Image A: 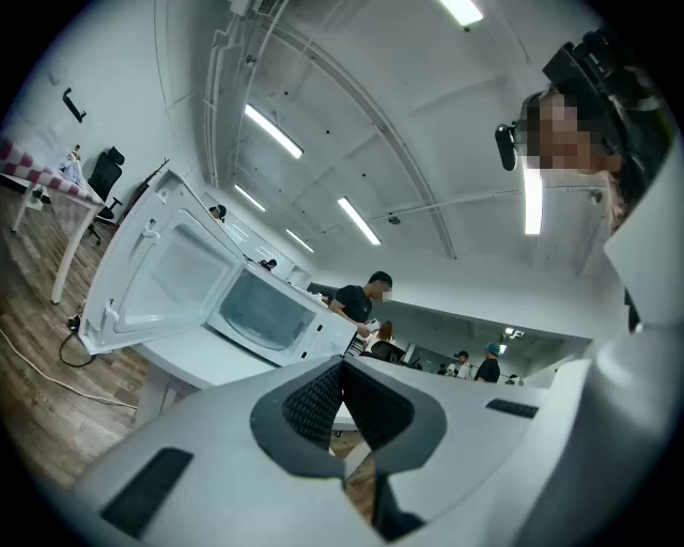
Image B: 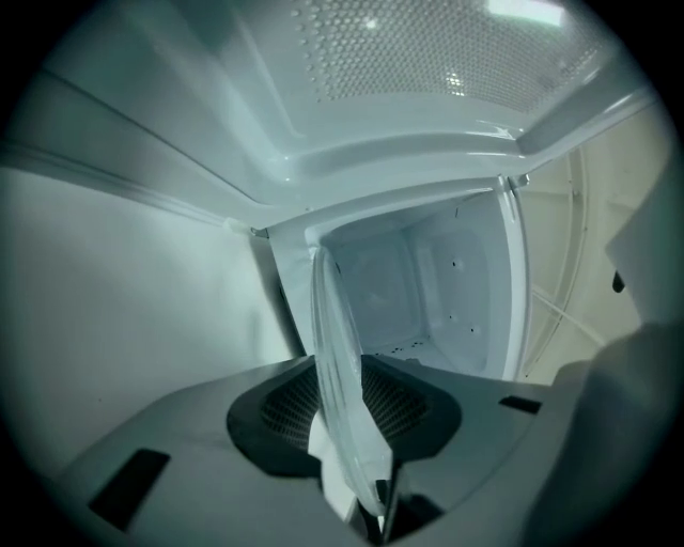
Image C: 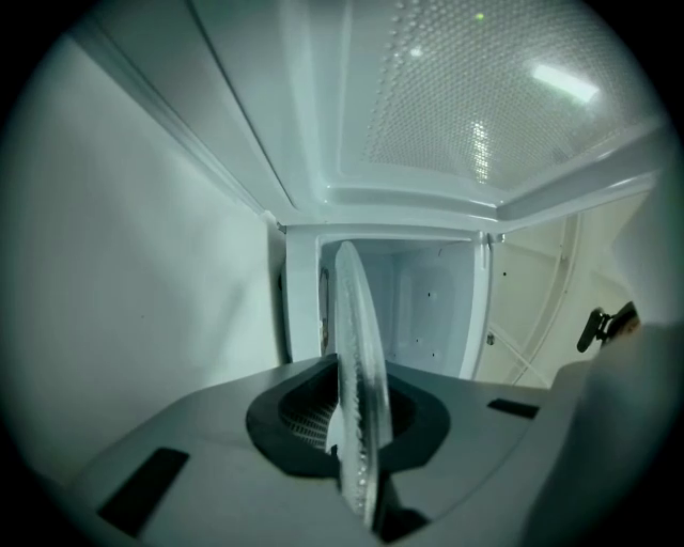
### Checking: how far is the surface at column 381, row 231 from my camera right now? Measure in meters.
0.15 m

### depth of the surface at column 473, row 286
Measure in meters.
0.16 m

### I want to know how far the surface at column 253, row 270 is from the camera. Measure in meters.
0.12 m

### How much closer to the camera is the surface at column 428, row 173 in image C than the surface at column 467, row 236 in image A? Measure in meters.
2.51 m

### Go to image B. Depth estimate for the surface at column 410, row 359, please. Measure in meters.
0.31 m

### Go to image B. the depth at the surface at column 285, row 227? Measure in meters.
0.11 m

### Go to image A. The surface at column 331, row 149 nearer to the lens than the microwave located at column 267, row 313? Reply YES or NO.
NO

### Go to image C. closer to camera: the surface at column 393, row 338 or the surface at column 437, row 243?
The surface at column 437, row 243

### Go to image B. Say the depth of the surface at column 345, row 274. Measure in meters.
0.36 m

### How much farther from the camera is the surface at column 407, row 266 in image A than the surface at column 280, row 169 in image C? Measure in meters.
3.73 m

